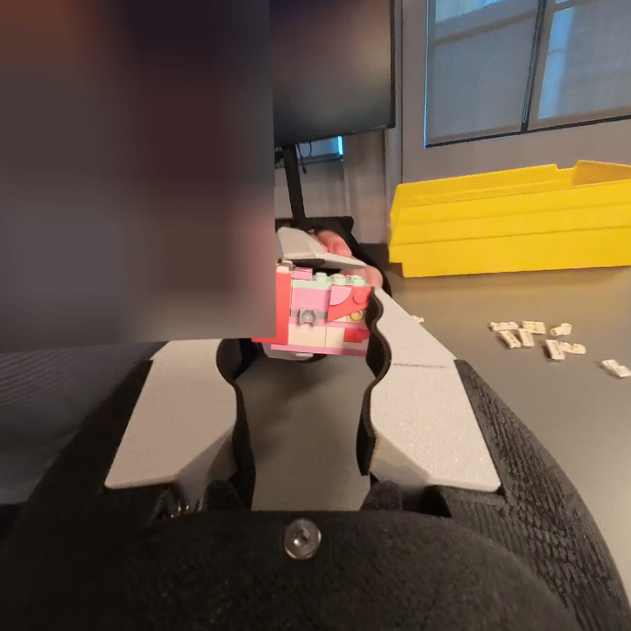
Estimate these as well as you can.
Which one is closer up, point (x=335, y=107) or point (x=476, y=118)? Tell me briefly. The nearer to the camera, of point (x=335, y=107) and point (x=476, y=118), is point (x=335, y=107).
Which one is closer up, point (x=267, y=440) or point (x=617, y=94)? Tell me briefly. The nearer to the camera, of point (x=267, y=440) and point (x=617, y=94), is point (x=267, y=440).
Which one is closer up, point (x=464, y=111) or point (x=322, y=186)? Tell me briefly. The nearer to the camera, of point (x=464, y=111) and point (x=322, y=186), is point (x=464, y=111).
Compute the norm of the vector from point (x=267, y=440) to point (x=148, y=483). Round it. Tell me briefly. The distance from point (x=267, y=440) to point (x=148, y=483) is 0.2 m.
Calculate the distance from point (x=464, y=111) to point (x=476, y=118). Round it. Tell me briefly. The segment joining point (x=464, y=111) and point (x=476, y=118) has a length of 0.1 m.
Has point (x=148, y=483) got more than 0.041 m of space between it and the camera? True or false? true
